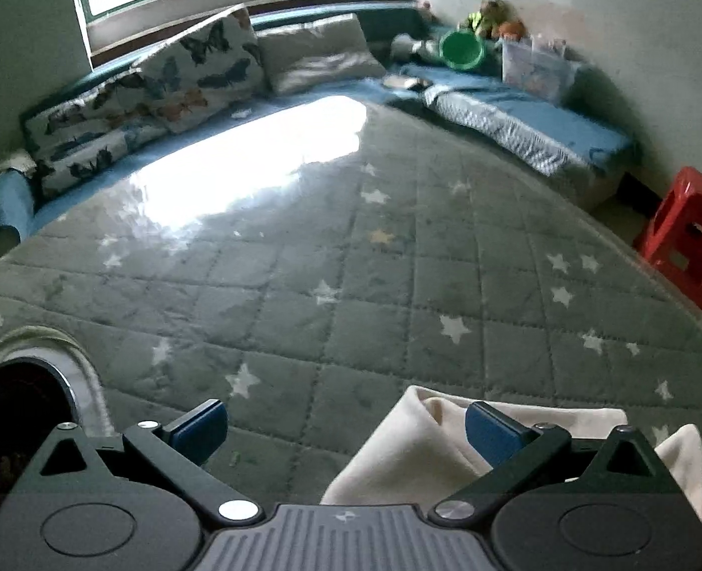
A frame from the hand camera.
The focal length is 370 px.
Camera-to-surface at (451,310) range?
24.9 centimeters

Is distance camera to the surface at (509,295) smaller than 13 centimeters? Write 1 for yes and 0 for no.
0

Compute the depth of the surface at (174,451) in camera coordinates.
7.9 centimeters

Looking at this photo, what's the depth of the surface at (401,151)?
40.4 centimeters

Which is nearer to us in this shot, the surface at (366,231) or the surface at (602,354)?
the surface at (602,354)

